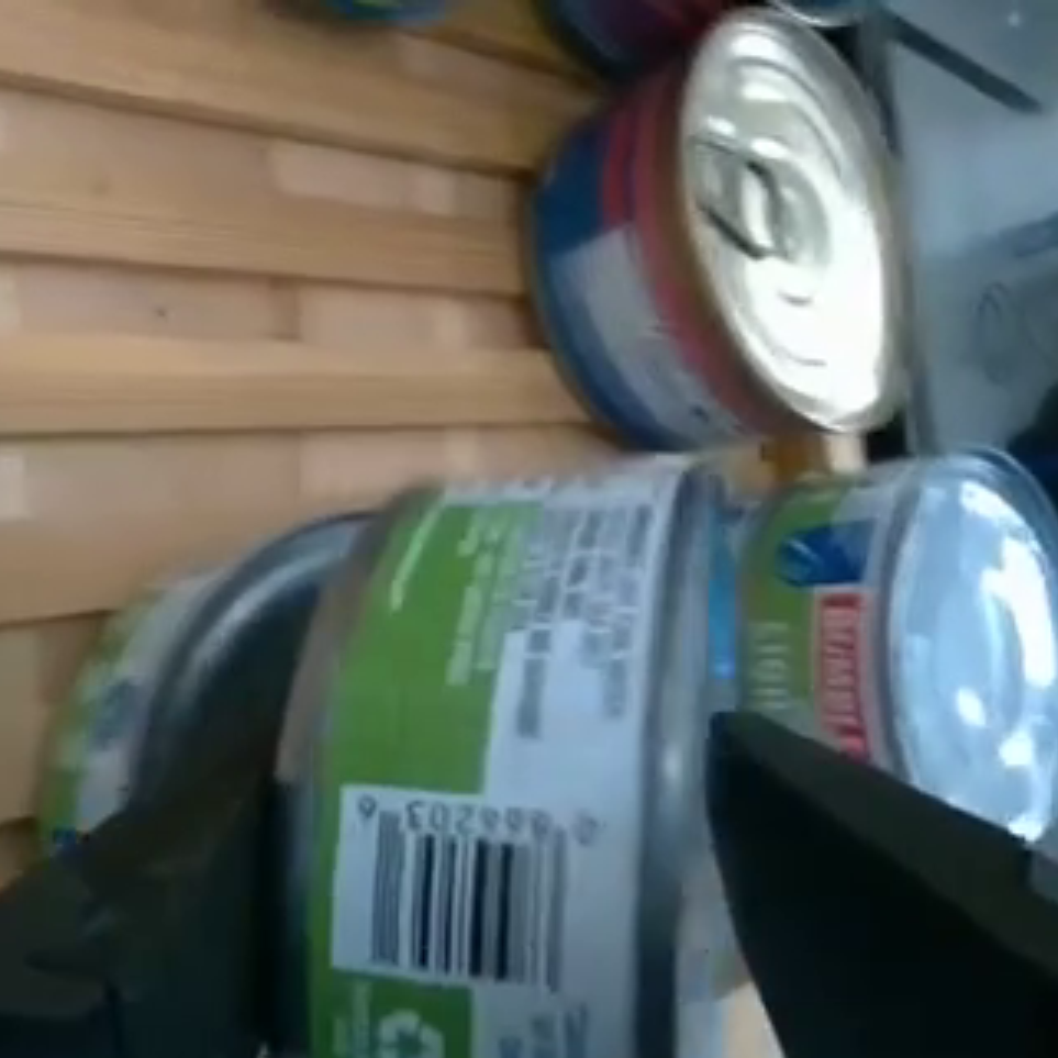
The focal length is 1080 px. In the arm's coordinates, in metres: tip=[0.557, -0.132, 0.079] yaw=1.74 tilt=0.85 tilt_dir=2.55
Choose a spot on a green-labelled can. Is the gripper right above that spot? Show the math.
Green-labelled can: pixel (492, 871)
Where the gripper would land: (159, 795)
Error right in the image: about -0.017 m (as if seen from straight overhead; perspective puts the point's pixel right of the landing spot)
Error up in the image: about -0.008 m
Image right, in the arm's axes = (cos(yaw), sin(yaw)) = (cos(1.74), sin(1.74)) = (-0.168, 0.986)
Image up, in the arm's axes = (-sin(yaw), cos(yaw)) = (-0.986, -0.168)
Move = error right * image right + error up * image up = -0.017 * (-0.168, 0.986) + (-0.008) * (-0.986, -0.168) = (0.011, -0.015) m
Goal = tip + move = (0.557, -0.132) + (0.011, -0.015) = (0.568, -0.147) m
Distance to move = sqrt(0.011^2 + (-0.015)^2) = 0.019 m
Lined up (within 0.02 m)? 0.019 < 0.02, so yes
